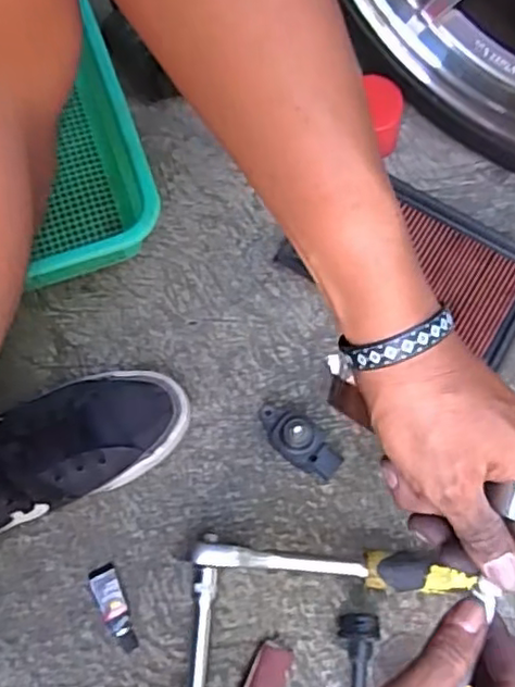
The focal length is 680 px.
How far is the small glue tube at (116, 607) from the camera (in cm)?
54.3
